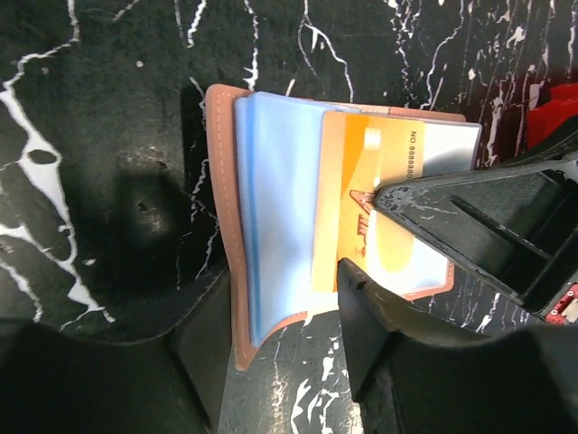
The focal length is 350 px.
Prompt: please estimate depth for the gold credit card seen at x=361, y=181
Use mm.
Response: 166

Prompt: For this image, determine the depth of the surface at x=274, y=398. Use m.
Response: 0.179

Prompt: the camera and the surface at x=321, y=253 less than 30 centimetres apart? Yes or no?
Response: Yes.

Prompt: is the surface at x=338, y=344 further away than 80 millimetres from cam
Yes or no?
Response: Yes.

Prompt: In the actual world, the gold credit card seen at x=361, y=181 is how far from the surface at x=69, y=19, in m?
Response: 0.125

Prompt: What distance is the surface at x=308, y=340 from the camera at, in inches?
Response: 7.3

